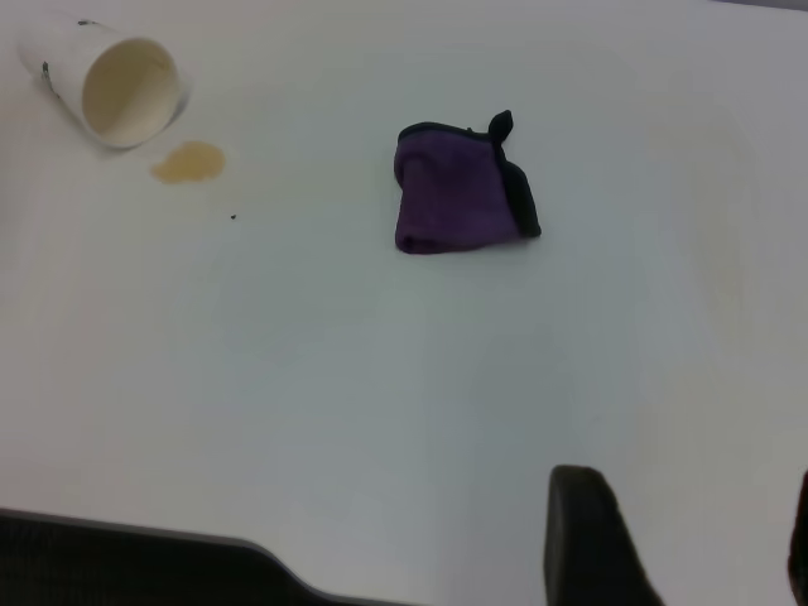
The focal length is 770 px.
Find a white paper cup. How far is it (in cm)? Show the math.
Location: (116, 78)
Opposite edges: (66, 105), (135, 37)
Size in pixels = √((135 − 66)² + (105 − 37)²) = 97 px
Actual size ≈ 7.7 cm
Distance from the camera = focal length × actual size / size in pixels = 770 × 7.7 / 97 = 61.1 cm
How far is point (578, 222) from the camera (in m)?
0.60
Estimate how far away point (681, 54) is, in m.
0.71
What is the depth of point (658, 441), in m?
0.51
